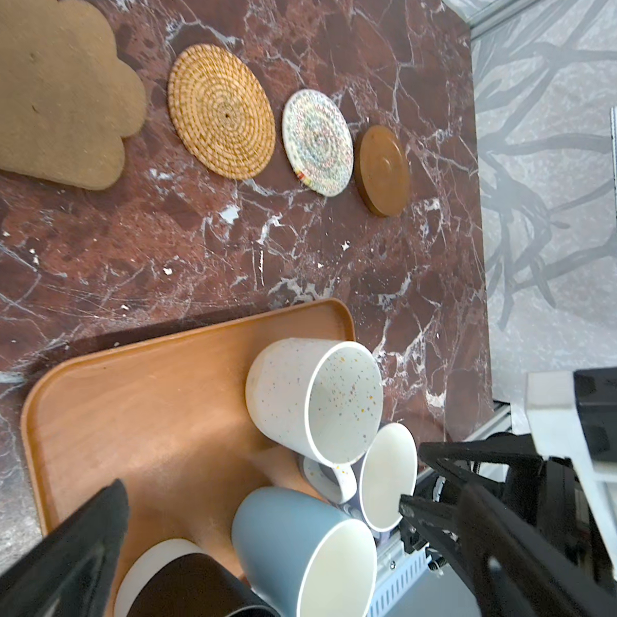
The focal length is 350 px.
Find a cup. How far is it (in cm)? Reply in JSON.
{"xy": [305, 549], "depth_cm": 23.4}
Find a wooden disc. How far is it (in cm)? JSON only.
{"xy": [380, 163], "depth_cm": 45.3}
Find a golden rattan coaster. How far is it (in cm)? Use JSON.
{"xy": [216, 95], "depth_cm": 30.5}
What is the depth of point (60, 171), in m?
0.228
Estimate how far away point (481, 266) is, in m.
0.668
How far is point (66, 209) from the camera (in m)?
0.235
